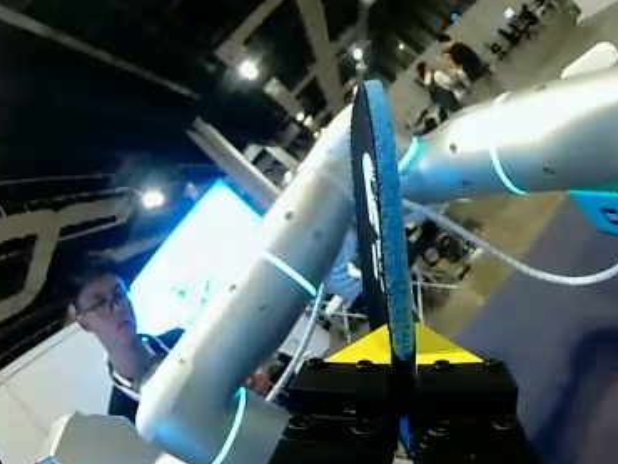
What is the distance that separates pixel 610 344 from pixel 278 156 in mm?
7096

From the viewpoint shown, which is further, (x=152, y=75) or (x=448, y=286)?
(x=152, y=75)

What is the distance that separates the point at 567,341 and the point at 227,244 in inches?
65.71

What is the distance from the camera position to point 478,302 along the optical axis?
7.512ft

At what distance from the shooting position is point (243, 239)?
1922 mm

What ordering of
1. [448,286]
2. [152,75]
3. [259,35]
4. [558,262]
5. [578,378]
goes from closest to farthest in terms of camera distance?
[578,378] < [558,262] < [448,286] < [152,75] < [259,35]

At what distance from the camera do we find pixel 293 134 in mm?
7493

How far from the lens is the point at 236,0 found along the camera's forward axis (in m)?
4.846

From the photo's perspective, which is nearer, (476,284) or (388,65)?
(476,284)

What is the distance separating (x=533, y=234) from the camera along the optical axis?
217.4 centimetres

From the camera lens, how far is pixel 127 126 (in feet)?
17.809

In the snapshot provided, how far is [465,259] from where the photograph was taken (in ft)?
9.600

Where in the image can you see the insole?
[379,221]

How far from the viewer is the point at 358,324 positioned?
4210 mm

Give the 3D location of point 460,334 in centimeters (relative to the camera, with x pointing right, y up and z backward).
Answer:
(41.0, -30.1, -90.1)

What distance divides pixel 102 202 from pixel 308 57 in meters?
5.212

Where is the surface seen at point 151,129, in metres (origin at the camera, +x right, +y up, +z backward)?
(-3.010, 1.739, -5.852)

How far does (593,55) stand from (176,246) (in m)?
2.483
